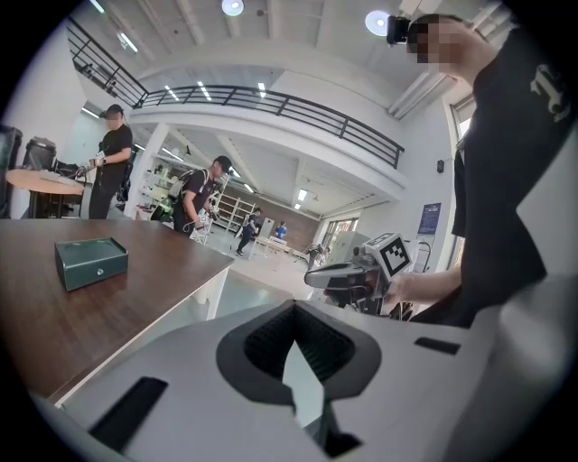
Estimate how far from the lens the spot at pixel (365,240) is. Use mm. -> Approx. 2425 mm.
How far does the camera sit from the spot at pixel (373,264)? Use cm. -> Approx. 21.3 cm.
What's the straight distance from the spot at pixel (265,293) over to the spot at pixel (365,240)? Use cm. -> Approx. 223.9 cm.
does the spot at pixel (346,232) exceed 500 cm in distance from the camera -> No.
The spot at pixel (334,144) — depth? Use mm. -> Approx. 1940 mm.
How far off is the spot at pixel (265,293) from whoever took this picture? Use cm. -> Approx. 259.7 cm.
